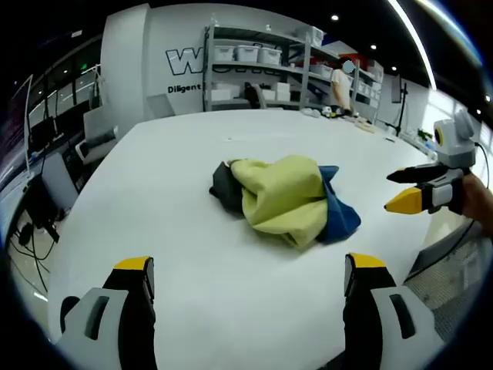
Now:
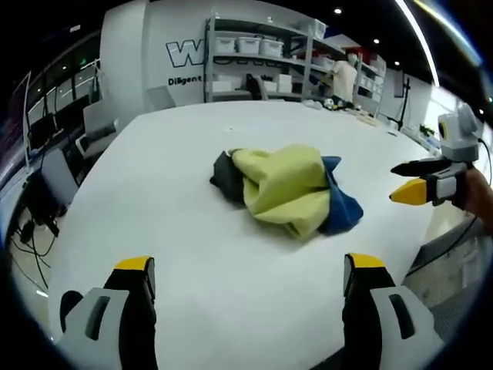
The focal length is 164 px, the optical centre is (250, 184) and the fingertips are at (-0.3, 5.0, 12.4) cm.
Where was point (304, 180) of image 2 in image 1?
[302, 191]
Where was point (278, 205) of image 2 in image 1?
[276, 215]
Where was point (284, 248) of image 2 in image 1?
[283, 257]
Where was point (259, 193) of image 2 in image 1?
[258, 204]
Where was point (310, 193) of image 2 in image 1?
[308, 203]
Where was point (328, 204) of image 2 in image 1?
[326, 214]
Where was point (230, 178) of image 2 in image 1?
[229, 189]
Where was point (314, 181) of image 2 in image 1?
[312, 191]
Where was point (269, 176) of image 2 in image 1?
[267, 187]
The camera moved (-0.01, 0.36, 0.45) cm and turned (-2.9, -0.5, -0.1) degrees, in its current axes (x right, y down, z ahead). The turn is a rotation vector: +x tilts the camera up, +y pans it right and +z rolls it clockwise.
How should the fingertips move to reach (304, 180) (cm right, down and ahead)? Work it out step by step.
Same point in image 1: (302, 191)
Lens distortion: small
Corrected for the turn = (302, 191) rotated by (2.9, 0.5, 0.1) degrees = (304, 183)
Parallax in y = 183 - 180 = 3 px, too small to triangulate
Depth ≈ 22.1 cm
Right of the camera ≈ 7.6 cm
Down from the camera ≈ -0.6 cm
From the fingertips = (right, down, depth) - fingertips = (7.6, -0.6, 22.1) - (-0.3, 5.0, 12.4) = (7.9, -5.6, 9.7) cm
Between the fingers? no
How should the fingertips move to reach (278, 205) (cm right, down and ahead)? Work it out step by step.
Same point in image 1: (276, 215)
Lens distortion: small
Corrected for the turn = (276, 215) rotated by (2.9, 0.5, 0.1) degrees = (277, 207)
Parallax in y = 207 - 205 = 2 px, too small to triangulate
Depth ≈ 21.3 cm
Right of the camera = (x - centre x) · depth / focal length = (278 - 250) · 21.3 / 164 = 3.6 cm
Down from the camera = (y - centre y) · depth / focal length = (205 - 184) · 21.3 / 164 = 2.7 cm
From the fingertips = (right, down, depth) - fingertips = (3.6, 2.7, 21.3) - (-0.3, 5.0, 12.4) = (3.9, -2.3, 8.9) cm
Between the fingers? no
